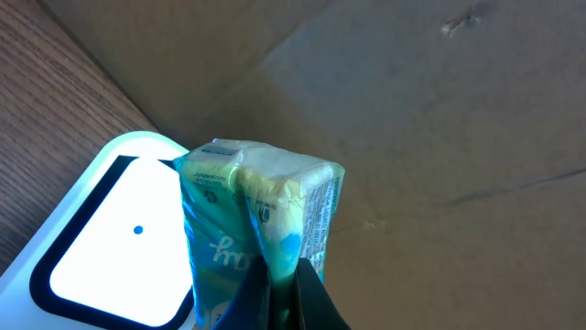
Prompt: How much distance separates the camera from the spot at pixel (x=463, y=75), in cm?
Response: 14.7

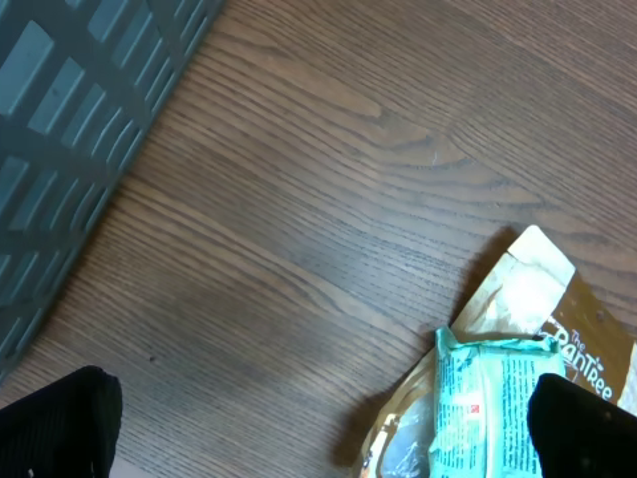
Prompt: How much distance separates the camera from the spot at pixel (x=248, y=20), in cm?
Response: 28.7

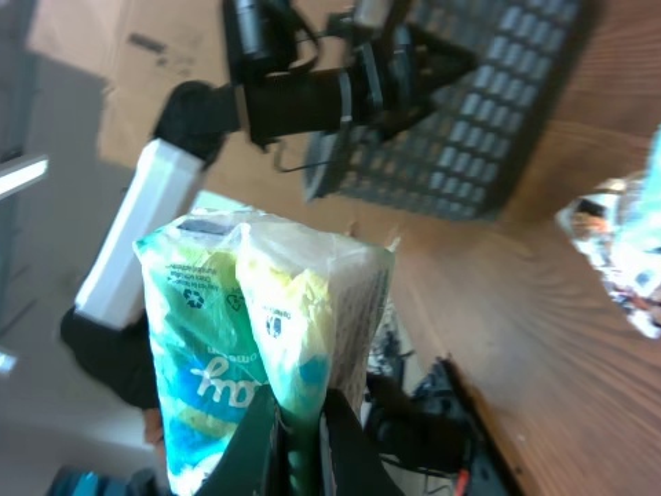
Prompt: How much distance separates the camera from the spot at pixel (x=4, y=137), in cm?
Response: 285.1

